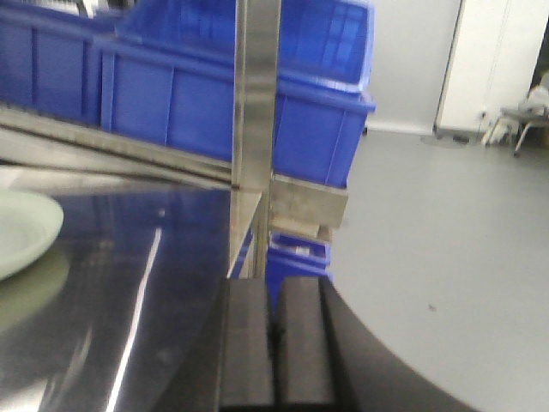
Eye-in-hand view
[request] How far back from the lens is the plate at (21, 227) (metres)? Tell me briefly.
[reply] Measured from the camera, the plate at (21, 227) is 0.460 m away.
[request] How far is pixel (53, 324) from where the picture was taken (metres)? Tell me briefly.
[reply] Pixel (53, 324) lies at roughly 0.344 m from the camera.
[request] how far the plate at (21, 227) from pixel (53, 324)
Use metres. Tell me briefly.
[reply] The plate at (21, 227) and pixel (53, 324) sit about 0.165 m from each other.
[request] Can you tell me which is farther away, pixel (486, 293) or pixel (339, 301)? Tell me briefly.
[reply] Looking at pixel (486, 293) and pixel (339, 301), the one further back is pixel (486, 293).
[request] I want to know how far pixel (356, 114) is from pixel (486, 293). Use metres. Tell me briefly.
[reply] A straight line from pixel (356, 114) to pixel (486, 293) would be 1.531 m long.
[request] Say the depth of pixel (502, 394). Use metres. Tell me briefly.
[reply] The camera is separated from pixel (502, 394) by 1.328 m.
[request] need distance pixel (502, 394) to pixel (491, 378)
Use metres. Tell me briefly.
[reply] A straight line from pixel (502, 394) to pixel (491, 378) would be 0.064 m long.
